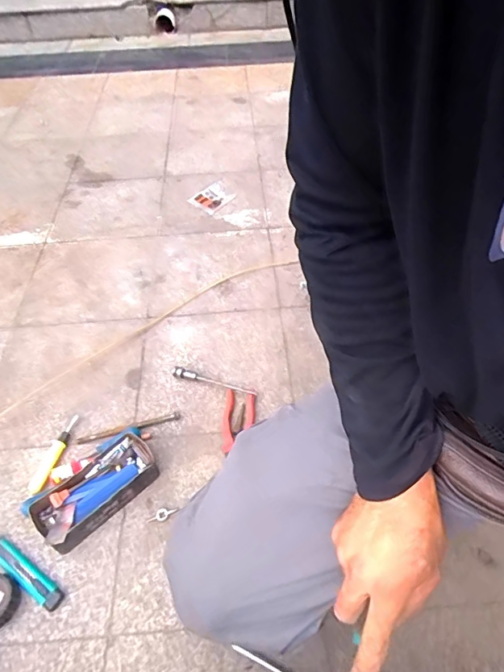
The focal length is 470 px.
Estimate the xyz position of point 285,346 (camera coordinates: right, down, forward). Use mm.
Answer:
(72, 20, 1002)

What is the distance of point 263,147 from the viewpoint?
1.514m

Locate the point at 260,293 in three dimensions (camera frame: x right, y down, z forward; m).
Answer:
(0.022, -0.102, 1.100)

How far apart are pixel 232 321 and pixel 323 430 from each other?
575 millimetres

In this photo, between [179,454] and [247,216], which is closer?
[179,454]

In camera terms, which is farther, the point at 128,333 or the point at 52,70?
the point at 52,70

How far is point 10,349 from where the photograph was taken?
3.316 ft

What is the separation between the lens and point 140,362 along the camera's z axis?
979 mm

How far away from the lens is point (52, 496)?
75.8 cm

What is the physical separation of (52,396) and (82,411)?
75 millimetres

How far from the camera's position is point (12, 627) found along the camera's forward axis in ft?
2.240

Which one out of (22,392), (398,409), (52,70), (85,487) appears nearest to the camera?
(398,409)

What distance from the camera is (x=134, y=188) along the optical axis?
143.1 cm

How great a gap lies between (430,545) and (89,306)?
911 mm

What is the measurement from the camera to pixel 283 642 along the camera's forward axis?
19.78 inches

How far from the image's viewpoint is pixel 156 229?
4.273 ft

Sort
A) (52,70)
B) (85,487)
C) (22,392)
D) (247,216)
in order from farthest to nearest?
(52,70)
(247,216)
(22,392)
(85,487)

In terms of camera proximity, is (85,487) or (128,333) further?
(128,333)

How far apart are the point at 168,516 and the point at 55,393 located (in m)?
0.343

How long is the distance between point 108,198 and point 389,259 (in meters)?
1.202

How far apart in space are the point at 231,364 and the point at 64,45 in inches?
90.67

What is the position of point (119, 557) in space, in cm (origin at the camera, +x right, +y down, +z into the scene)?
(-20.4, 34.0, 73.9)

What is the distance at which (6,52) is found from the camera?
7.262 ft
